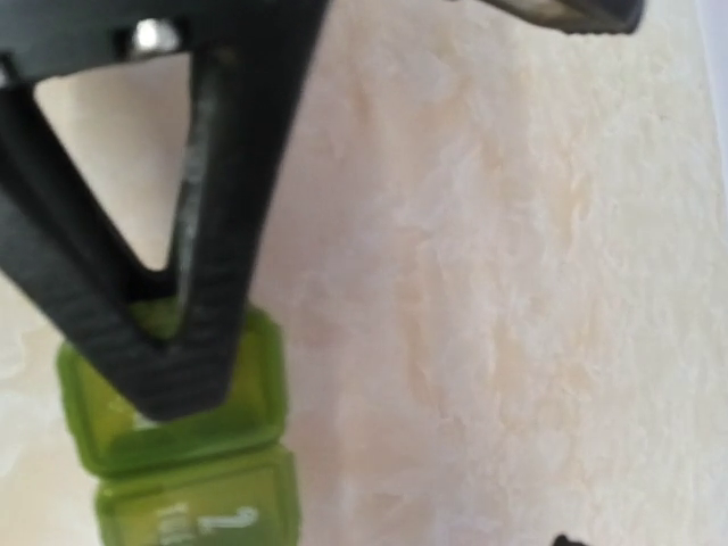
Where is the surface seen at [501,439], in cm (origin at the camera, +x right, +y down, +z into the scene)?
(6.7, 7.8, 26.1)

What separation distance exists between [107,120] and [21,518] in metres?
0.13

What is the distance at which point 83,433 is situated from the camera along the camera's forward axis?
0.10 m

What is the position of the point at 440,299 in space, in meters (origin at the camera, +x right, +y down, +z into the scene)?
(0.035, 0.011, 0.244)

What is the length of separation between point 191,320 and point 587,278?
0.853 ft

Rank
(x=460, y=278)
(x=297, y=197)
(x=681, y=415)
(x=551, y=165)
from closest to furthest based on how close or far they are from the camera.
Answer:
(x=297, y=197) → (x=460, y=278) → (x=551, y=165) → (x=681, y=415)

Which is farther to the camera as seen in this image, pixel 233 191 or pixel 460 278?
pixel 460 278

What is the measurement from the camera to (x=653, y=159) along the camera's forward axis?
349 mm

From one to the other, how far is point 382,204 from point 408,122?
39 millimetres

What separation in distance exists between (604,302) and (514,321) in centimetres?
7.6

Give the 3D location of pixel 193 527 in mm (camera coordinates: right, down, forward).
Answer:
(-32, 49, 105)

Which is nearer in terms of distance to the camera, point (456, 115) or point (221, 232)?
point (221, 232)

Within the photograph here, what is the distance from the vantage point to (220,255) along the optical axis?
0.283 ft

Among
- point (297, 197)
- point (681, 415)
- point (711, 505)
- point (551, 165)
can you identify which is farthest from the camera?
point (711, 505)

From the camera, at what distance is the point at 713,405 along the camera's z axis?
0.39 metres

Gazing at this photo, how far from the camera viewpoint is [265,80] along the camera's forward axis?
7.4 centimetres

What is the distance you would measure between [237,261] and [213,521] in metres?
0.06

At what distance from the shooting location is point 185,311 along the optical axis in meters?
0.09

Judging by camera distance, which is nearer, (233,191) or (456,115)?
(233,191)

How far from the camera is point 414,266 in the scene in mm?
238

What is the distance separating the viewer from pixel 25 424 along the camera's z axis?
0.16 m

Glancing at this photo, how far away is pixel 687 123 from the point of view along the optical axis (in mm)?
382

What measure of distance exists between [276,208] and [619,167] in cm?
22.4
